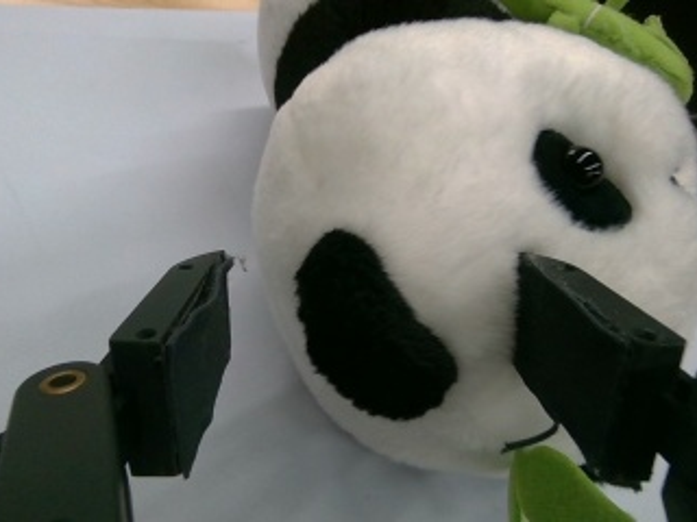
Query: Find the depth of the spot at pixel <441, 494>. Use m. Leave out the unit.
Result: 0.158
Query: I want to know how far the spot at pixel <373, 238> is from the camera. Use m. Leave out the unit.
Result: 0.118
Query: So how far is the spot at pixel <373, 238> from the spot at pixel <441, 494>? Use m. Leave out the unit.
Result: 0.095
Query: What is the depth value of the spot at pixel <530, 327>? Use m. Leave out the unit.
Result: 0.095
